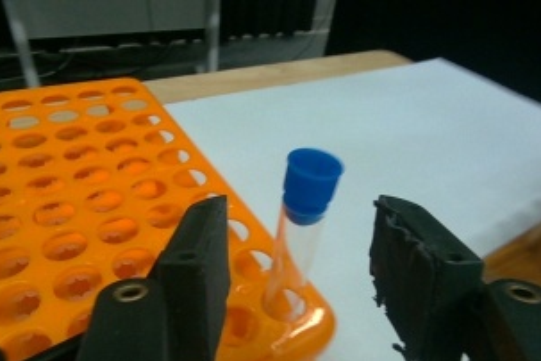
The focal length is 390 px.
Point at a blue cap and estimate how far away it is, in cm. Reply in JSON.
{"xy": [315, 167], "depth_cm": 11.1}
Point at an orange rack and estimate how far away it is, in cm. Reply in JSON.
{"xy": [77, 172], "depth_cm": 20.2}
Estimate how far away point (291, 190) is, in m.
0.113
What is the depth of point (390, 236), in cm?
9.3
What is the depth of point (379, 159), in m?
0.341
